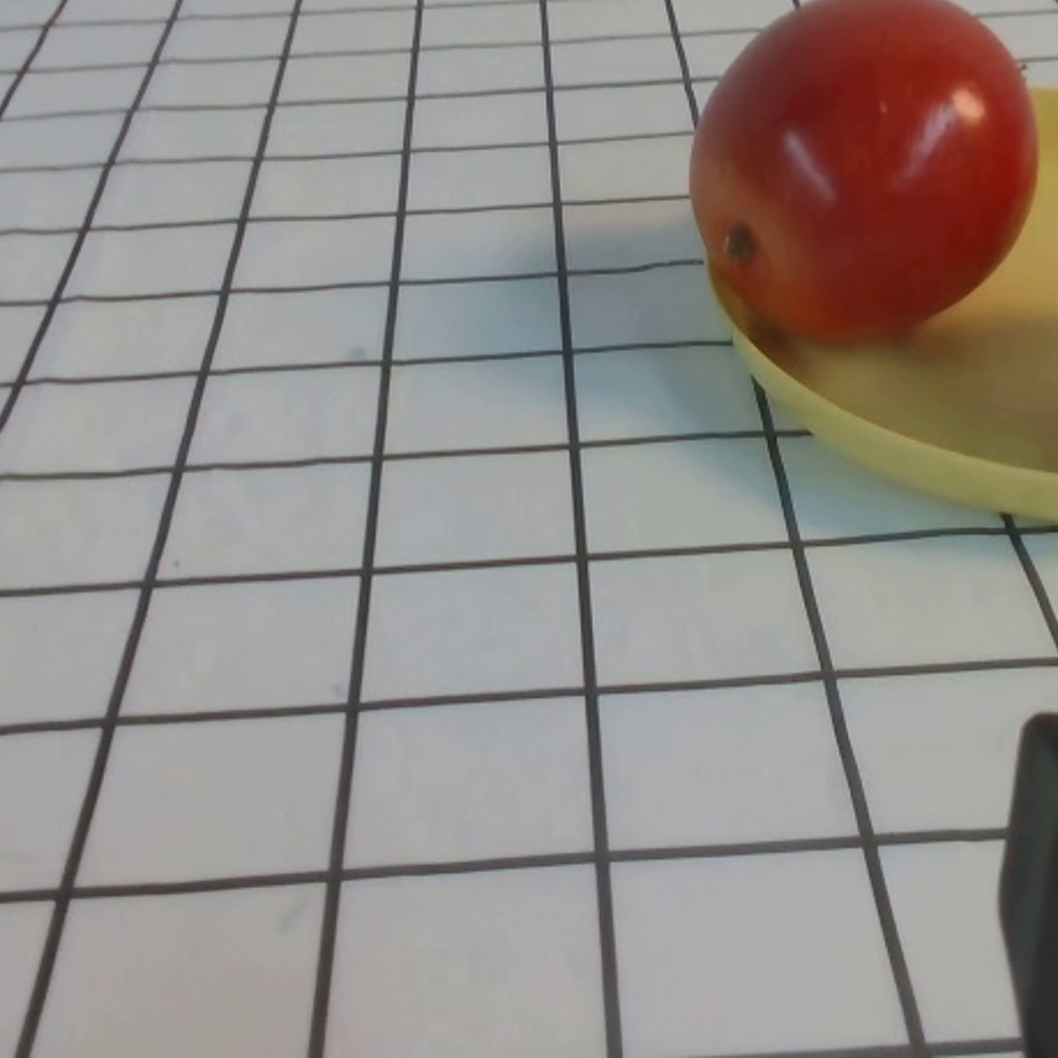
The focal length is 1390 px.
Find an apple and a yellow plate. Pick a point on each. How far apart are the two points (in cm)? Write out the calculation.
Apple: pixel (865, 141), depth ≈ 30.7 cm
Yellow plate: pixel (994, 413), depth ≈ 33.6 cm
Difference across the image ≈ 6.8 cm
Depth difference = 33.6 - 30.7 = 2.9 cm
Distance = √(difference across the image² + depth difference²) = √(6.8² + 2.9²) = 7.4 cm
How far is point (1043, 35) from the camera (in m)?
0.499
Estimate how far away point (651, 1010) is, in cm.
22.9
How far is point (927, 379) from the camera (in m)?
0.348
